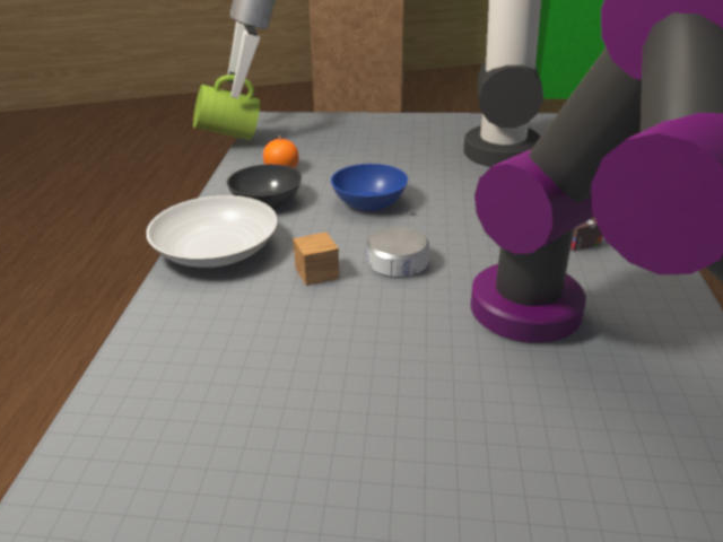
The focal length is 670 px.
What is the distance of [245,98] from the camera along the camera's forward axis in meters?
1.247

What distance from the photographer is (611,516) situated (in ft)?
1.923

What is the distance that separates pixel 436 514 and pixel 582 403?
0.696 ft

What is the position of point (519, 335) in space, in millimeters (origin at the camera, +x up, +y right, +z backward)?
(-74, 179, -778)

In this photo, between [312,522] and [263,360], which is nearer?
[312,522]

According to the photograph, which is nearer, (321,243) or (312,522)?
(312,522)

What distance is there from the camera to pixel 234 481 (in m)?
0.614

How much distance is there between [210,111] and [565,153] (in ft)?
2.456

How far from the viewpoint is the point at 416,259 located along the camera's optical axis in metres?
0.890

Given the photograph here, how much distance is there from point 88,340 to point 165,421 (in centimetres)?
140.5

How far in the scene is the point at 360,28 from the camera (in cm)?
263.5

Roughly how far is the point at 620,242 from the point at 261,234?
58.5cm

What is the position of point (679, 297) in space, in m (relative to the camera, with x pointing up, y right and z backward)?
(-0.033, 0.395, -0.860)

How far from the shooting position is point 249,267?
3.047 feet

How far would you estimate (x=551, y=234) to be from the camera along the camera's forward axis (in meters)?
0.700

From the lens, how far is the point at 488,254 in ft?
3.120
